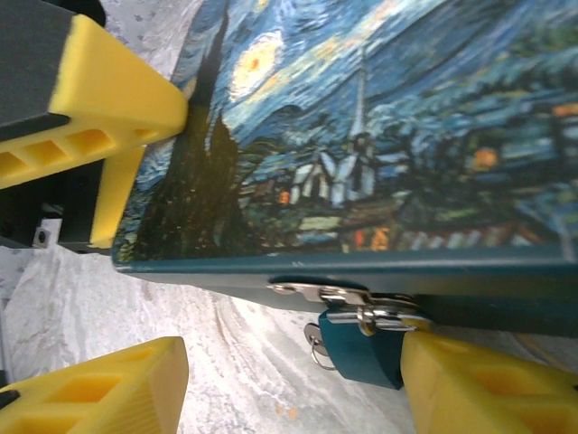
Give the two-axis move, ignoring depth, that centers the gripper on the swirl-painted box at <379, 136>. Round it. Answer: In the wrist camera view, aligning the jaws with the swirl-painted box at <379, 136> takes a move of 1 cm right and 6 cm up.
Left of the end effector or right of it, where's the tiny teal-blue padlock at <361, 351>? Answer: Horizontally, the tiny teal-blue padlock at <361, 351> is offset from the gripper to the right.
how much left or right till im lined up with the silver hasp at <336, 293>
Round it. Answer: Taken left-right from the claw, the silver hasp at <336, 293> is located 1 cm right.
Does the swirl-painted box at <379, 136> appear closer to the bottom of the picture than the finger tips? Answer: No.
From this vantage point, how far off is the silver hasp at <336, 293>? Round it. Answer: The silver hasp at <336, 293> sits 8 cm from the camera.
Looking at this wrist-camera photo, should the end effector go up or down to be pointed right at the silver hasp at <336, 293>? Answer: In the wrist camera frame, the gripper points at the silver hasp at <336, 293> by going up.
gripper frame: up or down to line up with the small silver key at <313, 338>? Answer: In the tool frame, the vertical direction toward the small silver key at <313, 338> is down.
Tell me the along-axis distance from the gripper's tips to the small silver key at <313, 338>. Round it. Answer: The forward offset of the small silver key at <313, 338> from the gripper's fingertips along the approach axis is 3 cm.
